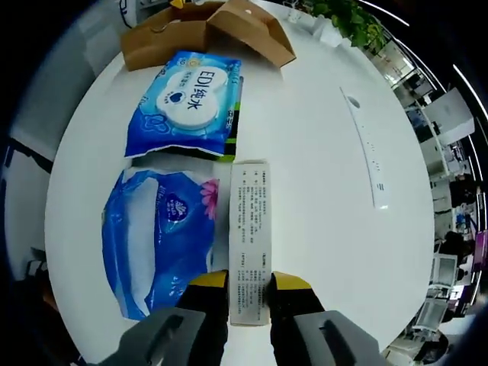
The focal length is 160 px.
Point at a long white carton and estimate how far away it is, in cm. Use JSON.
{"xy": [250, 237], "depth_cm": 10.2}
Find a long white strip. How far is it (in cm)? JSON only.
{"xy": [367, 149], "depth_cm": 24.7}
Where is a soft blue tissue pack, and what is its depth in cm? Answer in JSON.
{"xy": [155, 237], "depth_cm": 8.4}
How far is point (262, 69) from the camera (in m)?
0.23
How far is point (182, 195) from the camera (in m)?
0.10
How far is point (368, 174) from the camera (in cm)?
23.2
